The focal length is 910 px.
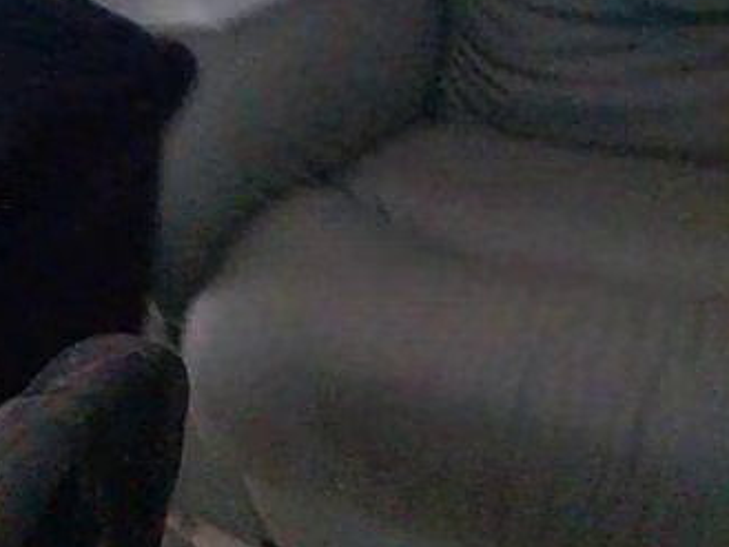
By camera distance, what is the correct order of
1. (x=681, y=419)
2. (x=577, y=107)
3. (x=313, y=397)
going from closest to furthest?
(x=681, y=419)
(x=313, y=397)
(x=577, y=107)

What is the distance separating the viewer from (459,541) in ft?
2.317

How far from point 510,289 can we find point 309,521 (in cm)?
30.6

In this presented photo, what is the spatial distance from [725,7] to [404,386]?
0.545 meters

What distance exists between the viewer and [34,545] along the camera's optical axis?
6.3cm

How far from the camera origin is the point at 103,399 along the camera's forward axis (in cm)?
7.8

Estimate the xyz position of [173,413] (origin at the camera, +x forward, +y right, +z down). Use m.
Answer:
(0.097, -0.020, 0.015)

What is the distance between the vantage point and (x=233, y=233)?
2.572 feet

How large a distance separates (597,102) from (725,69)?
13.3 centimetres

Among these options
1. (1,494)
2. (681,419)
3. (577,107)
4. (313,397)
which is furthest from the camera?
(577,107)

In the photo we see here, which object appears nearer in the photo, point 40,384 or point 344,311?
point 40,384

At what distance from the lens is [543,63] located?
96.6 centimetres

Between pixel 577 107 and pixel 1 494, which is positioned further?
pixel 577 107

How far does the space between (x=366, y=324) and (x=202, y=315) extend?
0.495 feet

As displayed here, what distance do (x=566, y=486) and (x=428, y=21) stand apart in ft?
2.032

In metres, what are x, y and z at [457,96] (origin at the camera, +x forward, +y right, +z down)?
(1.039, 0.107, -0.202)

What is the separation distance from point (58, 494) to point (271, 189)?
767 millimetres

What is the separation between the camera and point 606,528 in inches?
24.30

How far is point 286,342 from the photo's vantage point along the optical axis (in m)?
0.708

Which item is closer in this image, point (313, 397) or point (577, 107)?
point (313, 397)

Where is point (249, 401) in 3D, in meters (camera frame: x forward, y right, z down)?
(0.737, -0.095, 0.106)

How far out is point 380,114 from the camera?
0.975 metres

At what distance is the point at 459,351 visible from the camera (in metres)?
0.656
